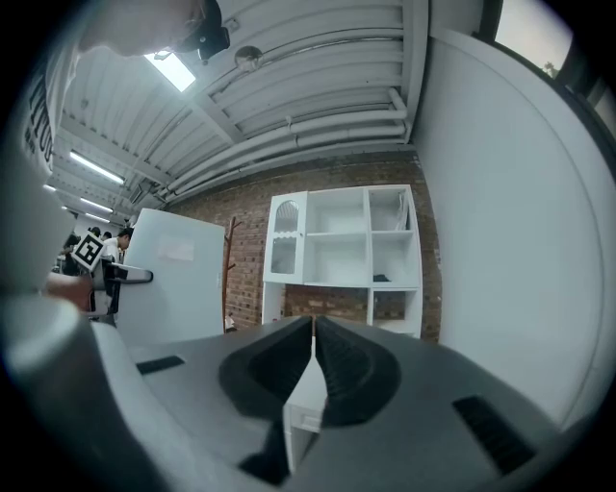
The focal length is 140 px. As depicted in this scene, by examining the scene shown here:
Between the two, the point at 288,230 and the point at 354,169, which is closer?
the point at 288,230

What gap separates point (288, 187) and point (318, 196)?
0.60 metres

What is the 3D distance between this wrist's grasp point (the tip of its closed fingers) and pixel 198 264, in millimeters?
337

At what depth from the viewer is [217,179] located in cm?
174.1

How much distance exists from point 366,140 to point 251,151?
1312 mm

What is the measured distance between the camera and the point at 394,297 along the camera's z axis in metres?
0.97

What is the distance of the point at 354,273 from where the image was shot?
1041 millimetres

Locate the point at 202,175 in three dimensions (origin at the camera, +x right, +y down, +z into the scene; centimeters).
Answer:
(-156.2, -100.1, 169.1)

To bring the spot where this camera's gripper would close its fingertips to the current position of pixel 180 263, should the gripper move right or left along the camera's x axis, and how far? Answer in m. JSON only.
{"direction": "left", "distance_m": 0.301}

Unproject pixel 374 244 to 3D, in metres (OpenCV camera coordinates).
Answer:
(0.479, -0.001, 1.038)

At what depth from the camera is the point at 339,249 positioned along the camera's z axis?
43.86 inches

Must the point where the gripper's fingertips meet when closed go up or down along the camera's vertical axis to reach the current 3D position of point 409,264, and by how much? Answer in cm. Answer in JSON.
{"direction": "down", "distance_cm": 7.6}

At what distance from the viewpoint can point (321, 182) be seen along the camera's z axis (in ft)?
4.57

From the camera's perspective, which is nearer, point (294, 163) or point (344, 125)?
point (344, 125)

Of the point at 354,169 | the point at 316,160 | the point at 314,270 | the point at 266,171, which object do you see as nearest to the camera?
the point at 314,270

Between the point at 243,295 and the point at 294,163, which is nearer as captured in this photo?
the point at 243,295

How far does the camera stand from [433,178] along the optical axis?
953 mm

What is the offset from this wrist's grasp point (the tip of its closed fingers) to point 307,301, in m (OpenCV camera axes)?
(-0.023, 0.426, 1.072)

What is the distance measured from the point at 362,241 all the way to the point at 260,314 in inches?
45.17

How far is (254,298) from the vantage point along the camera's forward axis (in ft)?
4.42

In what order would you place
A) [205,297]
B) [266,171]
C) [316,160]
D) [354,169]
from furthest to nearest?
[266,171] > [316,160] > [354,169] > [205,297]

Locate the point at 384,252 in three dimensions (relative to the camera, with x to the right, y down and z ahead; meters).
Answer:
(0.542, 0.056, 1.006)

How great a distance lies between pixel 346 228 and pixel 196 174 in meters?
2.45

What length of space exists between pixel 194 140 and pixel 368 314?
110.89 inches

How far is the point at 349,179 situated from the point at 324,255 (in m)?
0.78

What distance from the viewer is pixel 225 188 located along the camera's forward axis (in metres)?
1.88

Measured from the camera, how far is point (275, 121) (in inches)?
53.63
